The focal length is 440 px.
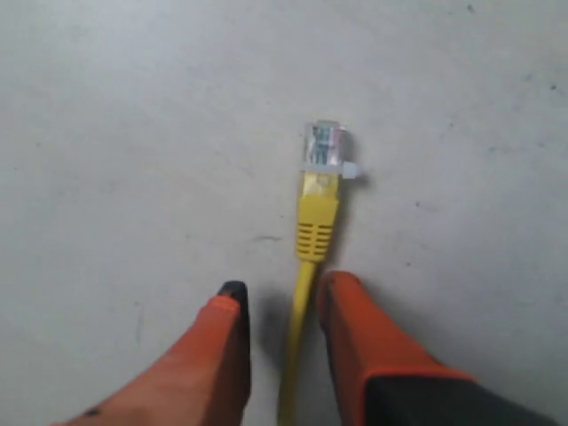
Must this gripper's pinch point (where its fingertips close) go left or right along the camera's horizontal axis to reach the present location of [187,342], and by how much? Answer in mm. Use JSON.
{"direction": "left", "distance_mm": 20}

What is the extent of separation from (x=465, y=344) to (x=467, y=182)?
5.0 cm

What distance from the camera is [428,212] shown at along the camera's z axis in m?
0.132

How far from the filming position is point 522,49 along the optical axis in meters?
0.124

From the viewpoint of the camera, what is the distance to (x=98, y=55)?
5.13 inches

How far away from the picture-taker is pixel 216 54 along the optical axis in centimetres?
12.7

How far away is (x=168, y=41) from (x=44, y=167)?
0.054m

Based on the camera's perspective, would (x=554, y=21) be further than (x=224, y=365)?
Yes

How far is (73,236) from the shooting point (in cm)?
13.7

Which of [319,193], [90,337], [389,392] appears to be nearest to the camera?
[389,392]

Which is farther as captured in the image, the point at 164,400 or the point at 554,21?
the point at 554,21

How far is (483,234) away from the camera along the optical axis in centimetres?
13.1

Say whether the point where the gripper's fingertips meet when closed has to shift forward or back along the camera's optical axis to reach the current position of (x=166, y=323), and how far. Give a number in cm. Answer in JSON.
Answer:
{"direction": "forward", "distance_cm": 1.9}

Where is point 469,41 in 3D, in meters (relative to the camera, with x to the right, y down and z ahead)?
(0.053, -0.044, 0.125)

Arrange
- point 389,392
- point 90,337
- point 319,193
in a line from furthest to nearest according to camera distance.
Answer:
1. point 90,337
2. point 319,193
3. point 389,392

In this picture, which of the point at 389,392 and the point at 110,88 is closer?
the point at 389,392

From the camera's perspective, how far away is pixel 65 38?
0.429 ft

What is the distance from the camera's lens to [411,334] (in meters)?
0.136

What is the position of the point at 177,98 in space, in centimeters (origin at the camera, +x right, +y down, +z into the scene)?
(-3.1, -2.9, 13.0)

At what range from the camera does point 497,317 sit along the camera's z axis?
133 mm

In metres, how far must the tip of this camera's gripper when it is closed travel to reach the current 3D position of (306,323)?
0.015

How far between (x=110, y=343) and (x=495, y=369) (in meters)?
0.120

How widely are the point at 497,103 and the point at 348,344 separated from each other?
83 millimetres

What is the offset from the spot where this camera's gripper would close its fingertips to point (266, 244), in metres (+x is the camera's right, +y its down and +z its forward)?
(-0.007, -0.019, 0.014)

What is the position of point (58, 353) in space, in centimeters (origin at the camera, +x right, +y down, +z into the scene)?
(-7.2, 5.1, 14.1)

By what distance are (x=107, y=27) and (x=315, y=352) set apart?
11.5 centimetres

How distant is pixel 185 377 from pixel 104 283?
0.076 m
